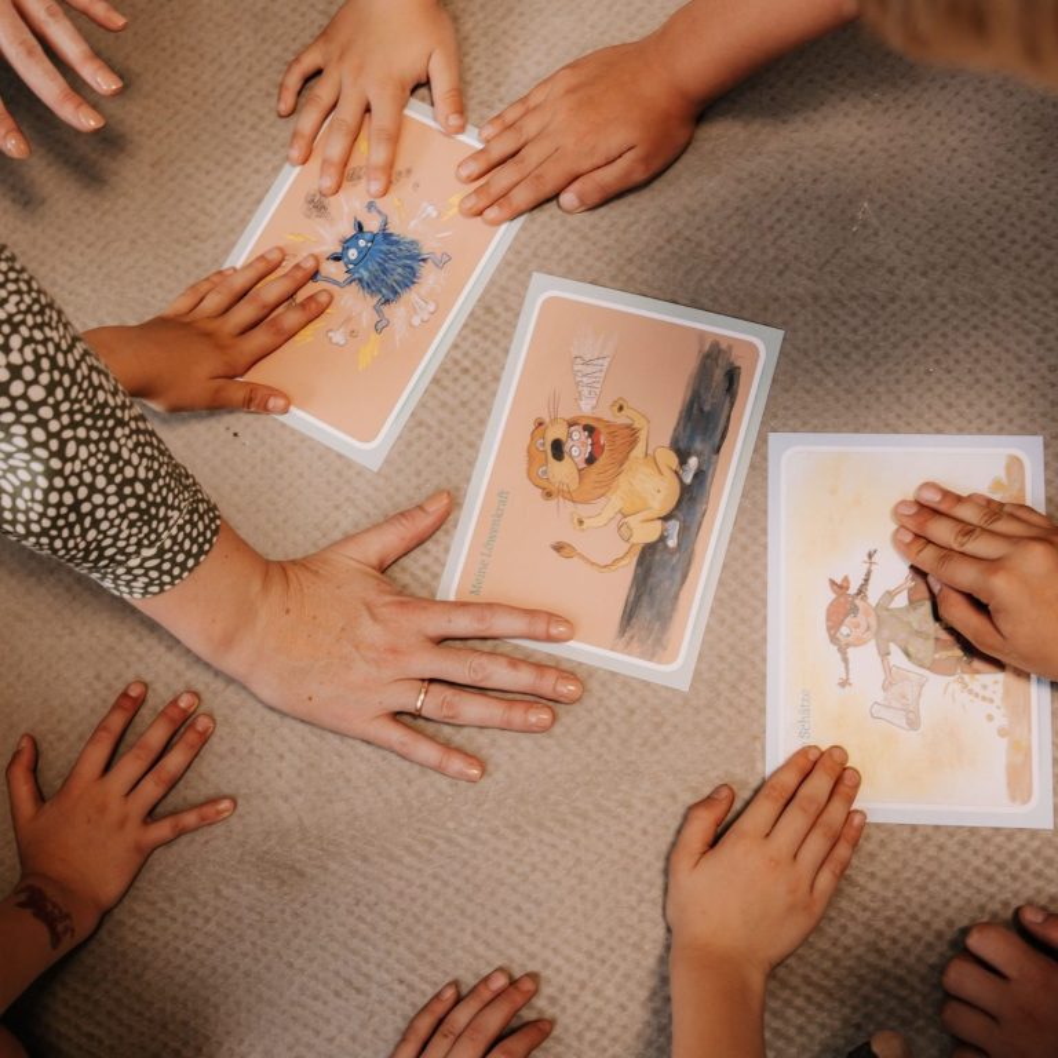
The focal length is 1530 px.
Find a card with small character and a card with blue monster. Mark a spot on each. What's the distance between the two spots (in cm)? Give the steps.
Card with small character: pixel (613, 473), depth ≈ 83.8 cm
Card with blue monster: pixel (374, 285), depth ≈ 86.7 cm
Offset in the image plane ≈ 17.2 cm
Depth offset = 86.7 − 83.8 = 2.9 cm
Straight-line distance = √(offset in the image plane² + depth offset²) = √(17.2² + 2.9²) = 17.4 cm
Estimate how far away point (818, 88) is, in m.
0.874
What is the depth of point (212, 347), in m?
0.854
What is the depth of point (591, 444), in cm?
84.0
